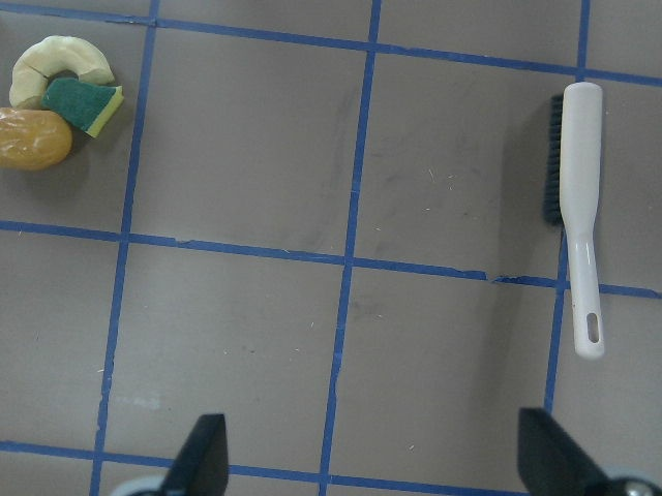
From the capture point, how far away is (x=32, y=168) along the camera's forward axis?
0.493 m

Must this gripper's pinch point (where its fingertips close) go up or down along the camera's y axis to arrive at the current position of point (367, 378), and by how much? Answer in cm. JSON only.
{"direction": "down", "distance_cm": 8.3}

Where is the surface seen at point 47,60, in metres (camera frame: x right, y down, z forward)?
(-0.299, -0.199, 0.501)

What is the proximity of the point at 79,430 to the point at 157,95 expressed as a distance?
37.2 centimetres

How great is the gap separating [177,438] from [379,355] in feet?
0.772

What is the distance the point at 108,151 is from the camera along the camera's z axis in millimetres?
520

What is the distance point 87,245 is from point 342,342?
0.295 m

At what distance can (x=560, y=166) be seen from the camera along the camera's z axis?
52.5cm

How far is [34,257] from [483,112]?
51.3 cm

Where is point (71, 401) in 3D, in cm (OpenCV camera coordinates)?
(-28.0, 16.3, 51.4)

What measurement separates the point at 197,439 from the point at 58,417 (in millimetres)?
481

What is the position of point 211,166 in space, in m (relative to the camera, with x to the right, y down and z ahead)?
(-0.131, -0.090, 0.521)

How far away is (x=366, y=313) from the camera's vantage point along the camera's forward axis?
1.719 ft

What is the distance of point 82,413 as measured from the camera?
51.5cm

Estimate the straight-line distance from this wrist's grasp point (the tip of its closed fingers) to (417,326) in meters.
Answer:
0.375

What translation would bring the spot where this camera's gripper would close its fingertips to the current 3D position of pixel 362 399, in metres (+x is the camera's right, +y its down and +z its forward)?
(0.021, 0.105, 0.363)

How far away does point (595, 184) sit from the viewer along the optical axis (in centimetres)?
48.0

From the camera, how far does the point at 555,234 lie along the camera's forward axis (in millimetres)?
530

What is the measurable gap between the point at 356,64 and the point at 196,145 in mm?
196

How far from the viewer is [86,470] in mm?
514

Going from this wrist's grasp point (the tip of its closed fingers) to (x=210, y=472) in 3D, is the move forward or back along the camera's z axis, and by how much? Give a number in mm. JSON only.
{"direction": "back", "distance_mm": 32}

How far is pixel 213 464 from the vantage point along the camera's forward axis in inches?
5.19
